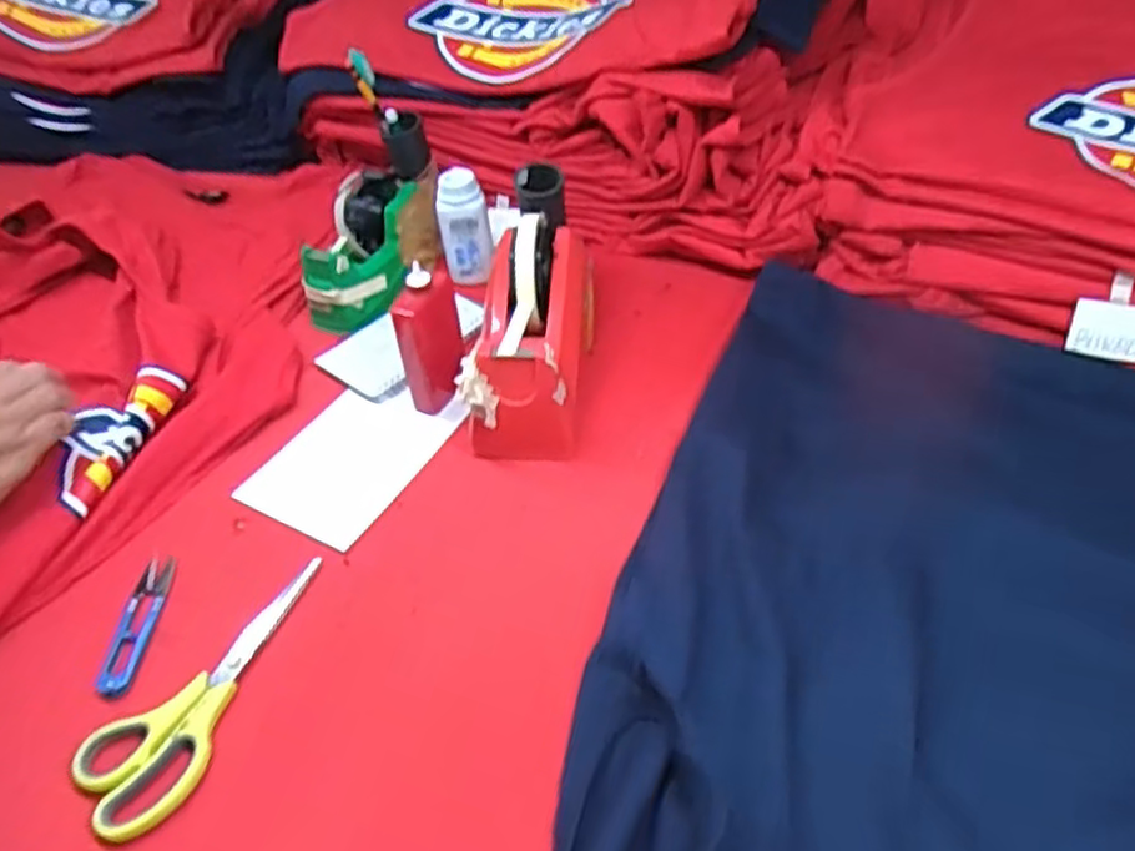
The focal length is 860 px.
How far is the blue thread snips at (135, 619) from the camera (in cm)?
55.6
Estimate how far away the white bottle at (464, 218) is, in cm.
77.1
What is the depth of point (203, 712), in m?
0.515
